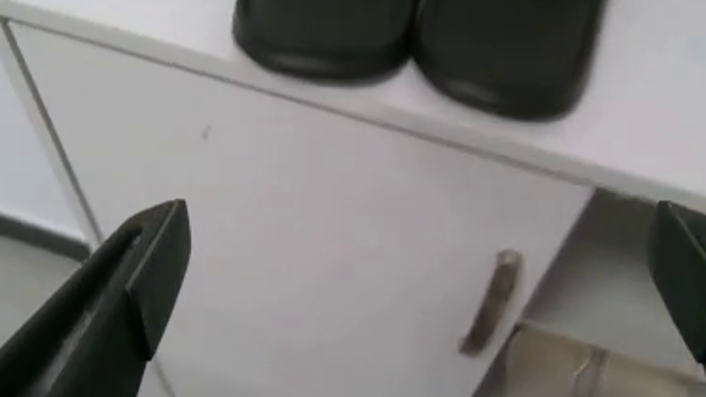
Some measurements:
What's the camera depth reading for the spot at pixel x=564, y=57 (cm)? A rough figure will do. Write numbers in words.
Answer:
twenty-nine centimetres
How far is it from the spot at pixel x=705, y=91 over to the spot at pixel x=517, y=80 (cm)? A rough figure will do. Write numbers in words.
Answer:
twelve centimetres
camera to the spot at pixel x=290, y=99 distance pls
(Unit: cm) A rough figure will do. Write numbers in words.
Answer:
thirty centimetres
For this image, determine the depth of the spot at pixel x=625, y=84. (Unit: cm) A rough figure will do. Write numbers in words.
Answer:
thirty-two centimetres
